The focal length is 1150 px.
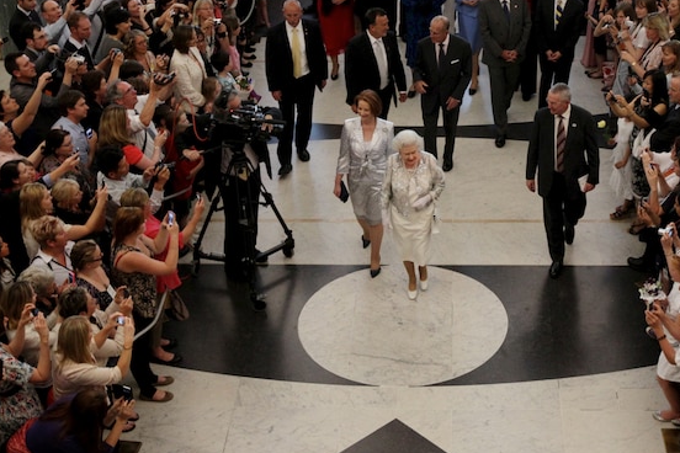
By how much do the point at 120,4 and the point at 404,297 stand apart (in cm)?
404

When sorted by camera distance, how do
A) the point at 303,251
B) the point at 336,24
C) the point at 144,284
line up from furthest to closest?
the point at 336,24, the point at 303,251, the point at 144,284

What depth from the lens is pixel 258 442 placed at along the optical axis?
24.7 ft

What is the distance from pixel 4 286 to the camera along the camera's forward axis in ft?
23.6

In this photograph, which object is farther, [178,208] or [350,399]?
[178,208]

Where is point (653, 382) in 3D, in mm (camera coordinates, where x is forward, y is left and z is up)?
(7764, -2136, -1064)

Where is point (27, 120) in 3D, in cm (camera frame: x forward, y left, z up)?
(873, 233, 80)

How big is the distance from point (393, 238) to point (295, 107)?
2.66 meters

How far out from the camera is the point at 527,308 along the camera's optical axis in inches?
341

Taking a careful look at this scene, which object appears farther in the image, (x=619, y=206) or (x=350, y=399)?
(x=619, y=206)

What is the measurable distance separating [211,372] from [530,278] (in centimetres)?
262

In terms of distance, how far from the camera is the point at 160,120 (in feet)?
29.2

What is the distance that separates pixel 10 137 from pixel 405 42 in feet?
20.3

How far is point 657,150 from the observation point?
8471mm

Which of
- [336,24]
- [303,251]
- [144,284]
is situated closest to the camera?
[144,284]

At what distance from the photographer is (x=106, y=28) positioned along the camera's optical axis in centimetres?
991

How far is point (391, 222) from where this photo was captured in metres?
8.60

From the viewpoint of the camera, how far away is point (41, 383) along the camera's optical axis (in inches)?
255

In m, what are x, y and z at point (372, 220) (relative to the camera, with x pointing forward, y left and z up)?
(8.98, -0.26, 0.04)

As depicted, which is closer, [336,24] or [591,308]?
[591,308]

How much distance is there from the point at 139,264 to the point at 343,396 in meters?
1.66

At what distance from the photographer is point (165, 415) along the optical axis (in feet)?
25.6

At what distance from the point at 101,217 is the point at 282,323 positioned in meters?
1.69
